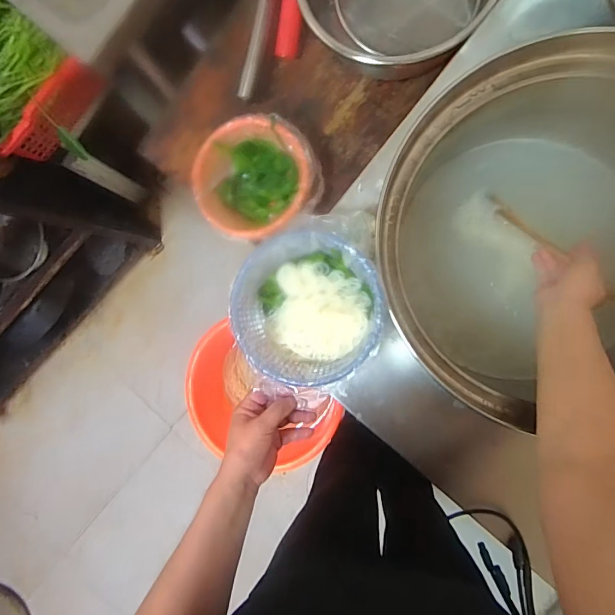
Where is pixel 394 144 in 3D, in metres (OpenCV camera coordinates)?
(0.112, -0.211, 0.560)

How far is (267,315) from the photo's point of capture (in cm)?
58.8

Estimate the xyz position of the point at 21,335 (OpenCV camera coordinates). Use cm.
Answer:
(-86.9, 8.4, 131.3)

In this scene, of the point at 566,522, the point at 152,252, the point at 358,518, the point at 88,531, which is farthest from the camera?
the point at 88,531

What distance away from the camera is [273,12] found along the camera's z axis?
0.686 m

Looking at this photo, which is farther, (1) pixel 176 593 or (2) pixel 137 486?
(2) pixel 137 486

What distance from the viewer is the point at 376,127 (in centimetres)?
71.6

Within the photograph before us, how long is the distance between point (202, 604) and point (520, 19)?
0.781 meters

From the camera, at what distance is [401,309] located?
55.2 centimetres

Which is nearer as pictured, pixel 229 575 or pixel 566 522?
pixel 566 522

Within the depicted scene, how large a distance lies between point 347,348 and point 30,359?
1375 mm

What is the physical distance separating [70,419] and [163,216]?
81.3cm

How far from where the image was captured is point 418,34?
0.686 meters

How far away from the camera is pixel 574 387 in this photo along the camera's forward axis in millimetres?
433

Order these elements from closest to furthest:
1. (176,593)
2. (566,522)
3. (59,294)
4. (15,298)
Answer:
(566,522) → (176,593) → (15,298) → (59,294)

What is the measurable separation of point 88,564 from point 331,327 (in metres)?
1.762

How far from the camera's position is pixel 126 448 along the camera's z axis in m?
1.554

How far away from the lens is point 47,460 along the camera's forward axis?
64.46 inches

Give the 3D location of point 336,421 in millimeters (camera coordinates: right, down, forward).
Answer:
(68, 271, 1026)

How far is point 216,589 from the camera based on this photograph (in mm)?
480

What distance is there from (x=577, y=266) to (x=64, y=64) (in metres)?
0.984

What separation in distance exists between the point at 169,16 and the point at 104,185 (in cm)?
46.6
